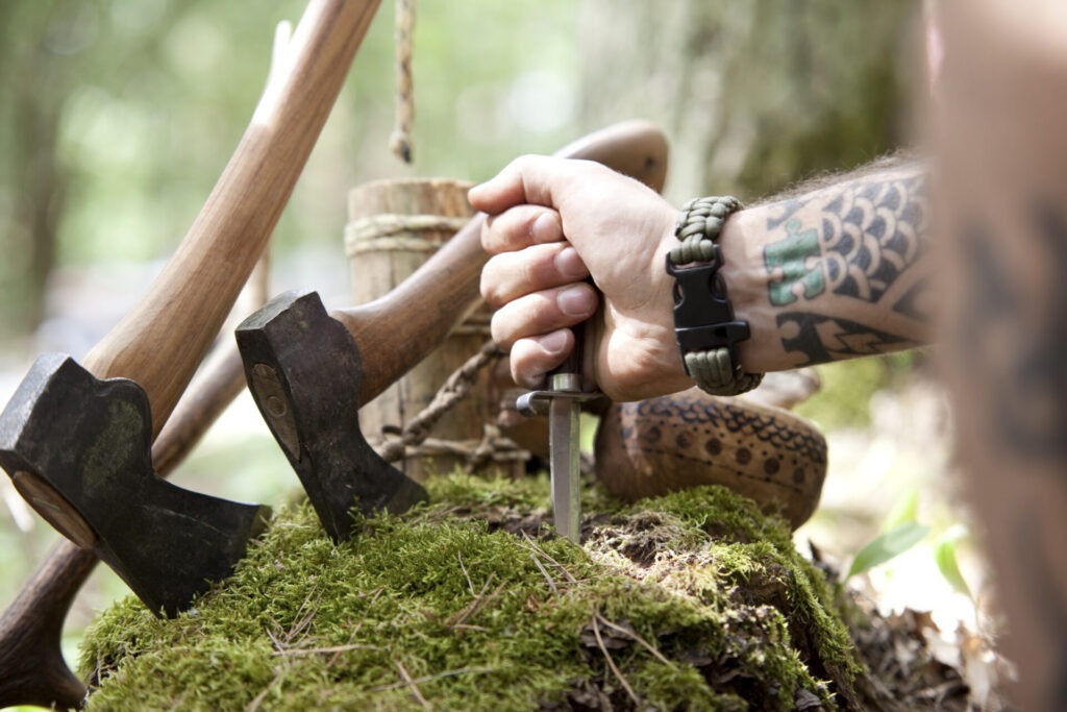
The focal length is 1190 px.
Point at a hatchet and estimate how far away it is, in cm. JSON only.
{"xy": [380, 351], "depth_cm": 63.6}
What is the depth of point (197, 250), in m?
0.629
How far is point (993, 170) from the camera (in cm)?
36.9
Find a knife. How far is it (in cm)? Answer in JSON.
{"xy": [563, 435], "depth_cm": 60.1}
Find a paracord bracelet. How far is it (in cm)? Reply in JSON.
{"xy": [708, 300], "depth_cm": 55.7}
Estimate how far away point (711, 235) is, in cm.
56.1
